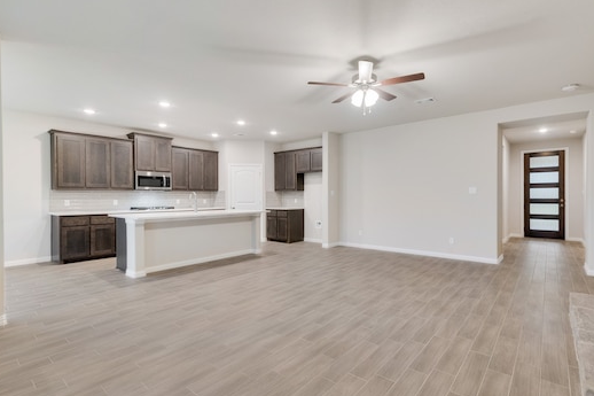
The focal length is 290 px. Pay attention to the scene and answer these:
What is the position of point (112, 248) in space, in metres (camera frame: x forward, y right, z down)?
(6.13, -3.58, 0.99)

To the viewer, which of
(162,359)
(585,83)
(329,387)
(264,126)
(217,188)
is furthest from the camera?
(217,188)

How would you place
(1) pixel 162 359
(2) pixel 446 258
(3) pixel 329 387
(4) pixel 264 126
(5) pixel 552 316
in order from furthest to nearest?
(4) pixel 264 126 > (2) pixel 446 258 > (5) pixel 552 316 > (1) pixel 162 359 > (3) pixel 329 387

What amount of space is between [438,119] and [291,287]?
4.24 metres

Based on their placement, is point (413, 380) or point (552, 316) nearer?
point (413, 380)

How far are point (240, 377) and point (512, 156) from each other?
30.0 feet

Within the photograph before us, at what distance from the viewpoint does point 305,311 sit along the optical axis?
10.3ft

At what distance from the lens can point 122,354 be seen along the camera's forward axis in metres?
2.44

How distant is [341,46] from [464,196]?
3.86 meters

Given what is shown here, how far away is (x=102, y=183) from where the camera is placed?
624 cm

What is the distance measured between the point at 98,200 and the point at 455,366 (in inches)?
273

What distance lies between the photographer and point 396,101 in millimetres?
4547

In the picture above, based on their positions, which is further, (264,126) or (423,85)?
(264,126)

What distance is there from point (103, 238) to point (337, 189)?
16.3 feet

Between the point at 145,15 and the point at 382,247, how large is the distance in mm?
5651

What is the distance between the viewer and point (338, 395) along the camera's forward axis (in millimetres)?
1823

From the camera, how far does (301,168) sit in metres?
7.94

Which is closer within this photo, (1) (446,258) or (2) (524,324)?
(2) (524,324)

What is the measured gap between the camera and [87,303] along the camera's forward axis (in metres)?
3.58

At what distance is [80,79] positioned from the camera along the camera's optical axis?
13.2 feet

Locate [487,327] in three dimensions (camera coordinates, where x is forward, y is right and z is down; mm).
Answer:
(2593, 1802, 1214)

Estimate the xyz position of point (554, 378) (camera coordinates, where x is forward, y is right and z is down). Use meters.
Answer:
(1.84, 1.75, 1.22)

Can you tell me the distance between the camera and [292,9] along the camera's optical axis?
92.3 inches
